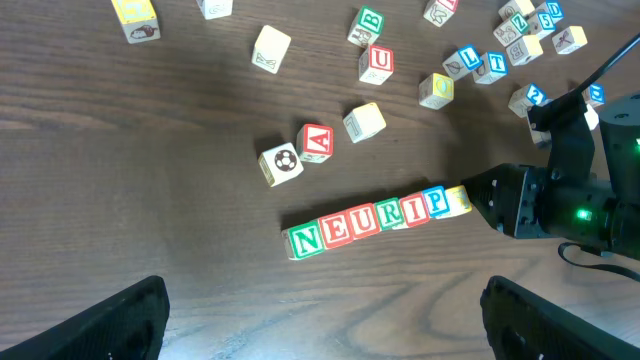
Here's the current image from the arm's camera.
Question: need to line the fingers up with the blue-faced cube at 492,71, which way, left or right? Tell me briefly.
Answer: The blue-faced cube at 492,71 lies to the gripper's right.

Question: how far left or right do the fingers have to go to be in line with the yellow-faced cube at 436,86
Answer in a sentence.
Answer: To be in line with the yellow-faced cube at 436,86, the fingertips should slide 13.5 cm to the right.

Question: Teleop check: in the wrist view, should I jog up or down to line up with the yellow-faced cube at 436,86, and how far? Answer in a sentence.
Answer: From the hand camera's perspective, the yellow-faced cube at 436,86 is offset from the gripper centerline by 0.3 cm up.

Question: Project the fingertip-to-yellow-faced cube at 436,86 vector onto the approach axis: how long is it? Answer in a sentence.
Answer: Measured along the approach axis, the fingertips are short of the yellow-faced cube at 436,86 by 32.4 cm.

